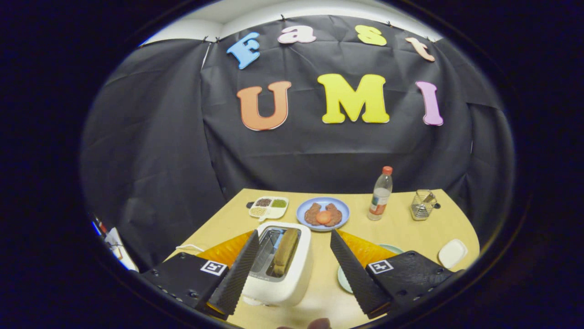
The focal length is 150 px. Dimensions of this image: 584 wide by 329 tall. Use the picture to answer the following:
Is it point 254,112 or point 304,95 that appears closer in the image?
point 304,95

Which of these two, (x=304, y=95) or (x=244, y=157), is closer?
(x=304, y=95)

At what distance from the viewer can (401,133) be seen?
0.634 metres

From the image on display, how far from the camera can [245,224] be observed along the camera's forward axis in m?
0.517

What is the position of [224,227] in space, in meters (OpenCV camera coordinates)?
(-0.290, 0.277, 0.491)

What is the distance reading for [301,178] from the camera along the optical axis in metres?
0.848

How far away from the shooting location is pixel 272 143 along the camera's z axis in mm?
817

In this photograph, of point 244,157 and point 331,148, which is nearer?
point 331,148

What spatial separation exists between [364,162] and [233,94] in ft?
2.997

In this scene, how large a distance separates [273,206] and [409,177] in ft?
2.651

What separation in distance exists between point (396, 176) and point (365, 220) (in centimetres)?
43.4

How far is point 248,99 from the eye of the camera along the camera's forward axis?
75.7cm

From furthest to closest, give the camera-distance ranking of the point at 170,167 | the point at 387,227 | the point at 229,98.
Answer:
the point at 229,98, the point at 170,167, the point at 387,227

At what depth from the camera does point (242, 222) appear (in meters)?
0.532

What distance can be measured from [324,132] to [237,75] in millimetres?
710

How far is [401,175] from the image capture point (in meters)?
0.710

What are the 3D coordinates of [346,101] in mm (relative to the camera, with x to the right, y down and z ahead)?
(265, -392, 666)

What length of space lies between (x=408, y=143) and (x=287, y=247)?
2.735 feet

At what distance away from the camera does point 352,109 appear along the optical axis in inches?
26.62

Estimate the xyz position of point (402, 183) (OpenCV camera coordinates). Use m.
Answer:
(0.646, 0.112, 0.722)

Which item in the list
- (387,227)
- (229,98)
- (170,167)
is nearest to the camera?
(387,227)

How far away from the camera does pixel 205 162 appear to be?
833mm

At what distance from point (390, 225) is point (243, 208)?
63.8 centimetres
